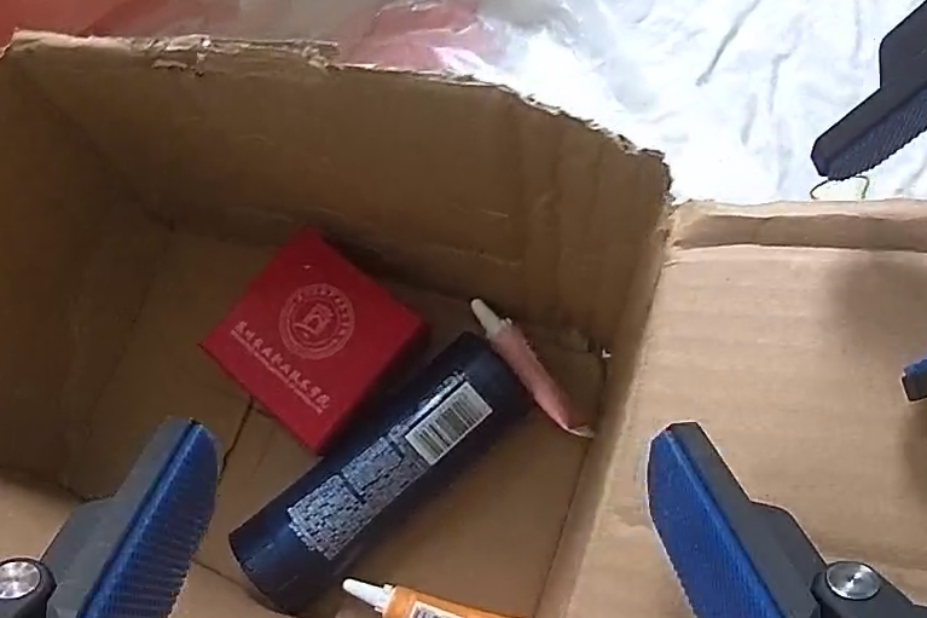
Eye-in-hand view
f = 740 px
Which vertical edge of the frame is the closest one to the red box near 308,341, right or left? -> Left
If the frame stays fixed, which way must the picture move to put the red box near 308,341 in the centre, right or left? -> Right
